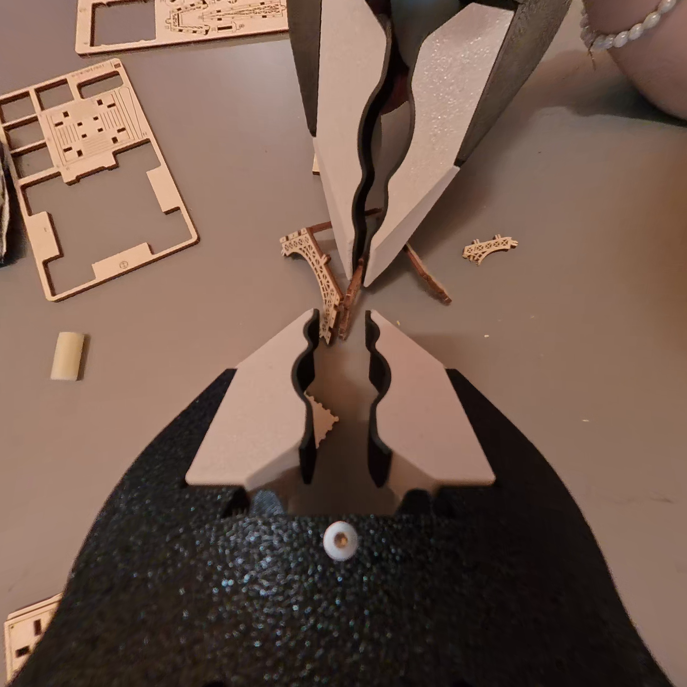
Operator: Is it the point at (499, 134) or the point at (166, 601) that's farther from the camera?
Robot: the point at (499, 134)
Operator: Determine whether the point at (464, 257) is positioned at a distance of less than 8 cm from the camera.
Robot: nope
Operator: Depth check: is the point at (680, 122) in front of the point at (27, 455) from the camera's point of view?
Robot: nope
